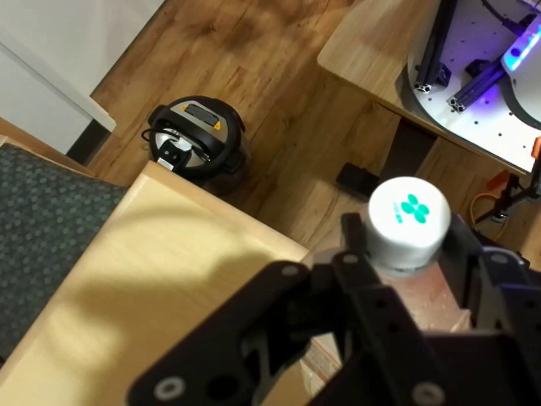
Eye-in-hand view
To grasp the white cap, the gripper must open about 3.0 cm.
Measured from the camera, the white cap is 15.0 cm away.
